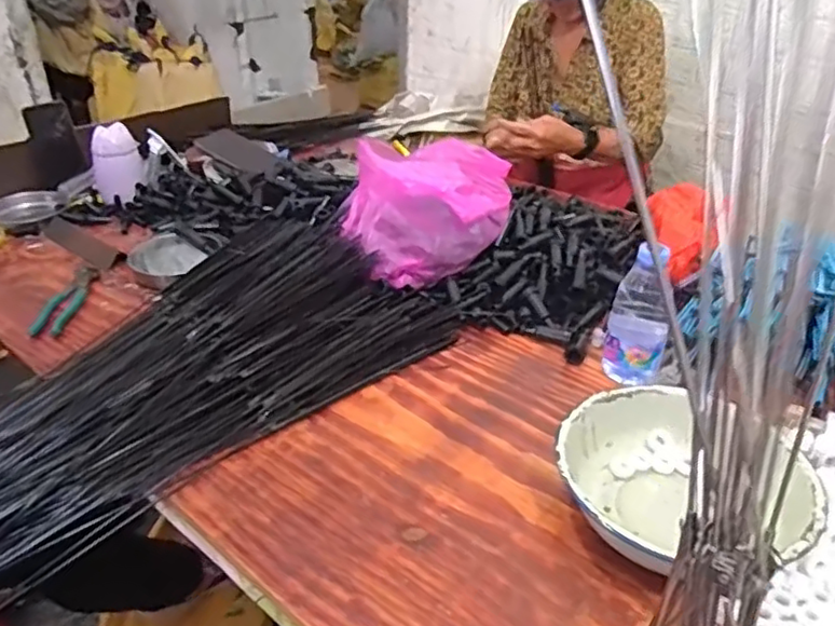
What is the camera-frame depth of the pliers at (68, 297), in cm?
91.4
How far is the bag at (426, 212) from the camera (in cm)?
93.7
